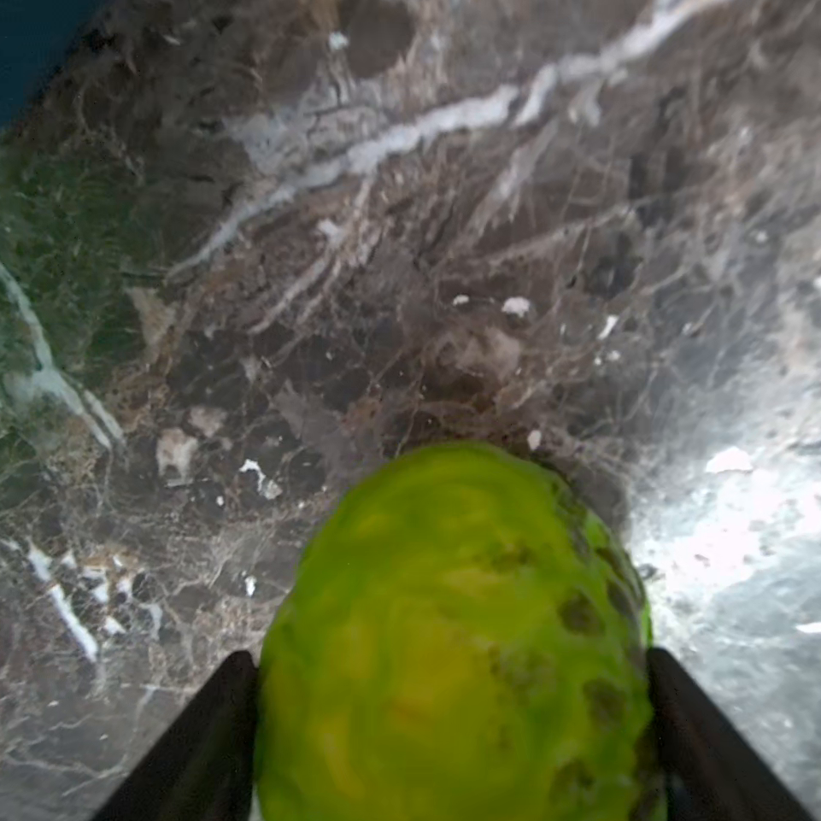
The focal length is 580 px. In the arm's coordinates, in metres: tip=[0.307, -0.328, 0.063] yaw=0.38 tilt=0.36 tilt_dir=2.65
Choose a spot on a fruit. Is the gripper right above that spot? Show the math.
Fruit: at (457, 735)
Where the gripper would land: (446, 681)
Error right in the image ~ 0.007 m
Error up in the image ~ 0.012 m (measured in the arm's xy plane; from this camera angle, the point appears below the landing spot)
Image right, in the arm's axes = (cos(yaw), sin(yaw)) = (cos(0.38), sin(0.38)) = (0.929, 0.371)
Image up, in the arm's axes = (-sin(yaw), cos(yaw)) = (-0.371, 0.929)
Move = error right * image right + error up * image up = 0.007 * (0.929, 0.371) + 0.012 * (-0.371, 0.929) = (0.002, 0.014) m
Goal = tip + move = (0.307, -0.328) + (0.002, 0.014) = (0.309, -0.314) m
Length of the move = sqrt(0.002**2 + 0.014**2) = 0.014 m
Lined up (within 0.02 m)? 0.014 < 0.02, so yes
